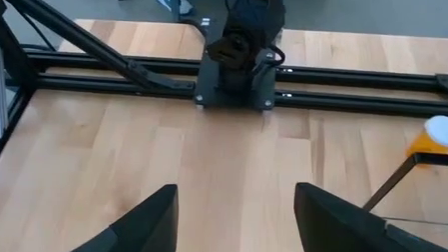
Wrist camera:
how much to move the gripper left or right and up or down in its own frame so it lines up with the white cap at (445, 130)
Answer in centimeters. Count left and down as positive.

(-29.2, 7.5)

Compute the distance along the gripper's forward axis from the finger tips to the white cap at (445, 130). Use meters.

0.291

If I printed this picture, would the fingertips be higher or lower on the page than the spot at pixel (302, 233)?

higher

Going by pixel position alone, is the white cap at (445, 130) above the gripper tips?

yes

